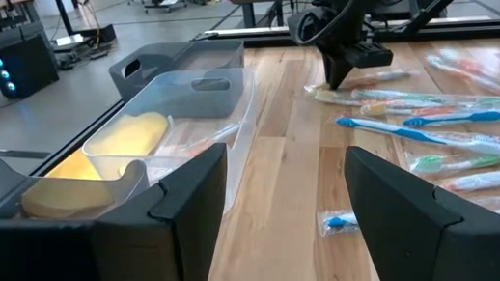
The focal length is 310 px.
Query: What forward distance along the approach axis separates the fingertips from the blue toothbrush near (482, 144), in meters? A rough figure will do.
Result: 0.20 meters
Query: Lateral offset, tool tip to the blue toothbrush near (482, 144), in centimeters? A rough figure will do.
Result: right 23 centimeters
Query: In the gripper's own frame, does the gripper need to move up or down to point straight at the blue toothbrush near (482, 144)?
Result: down
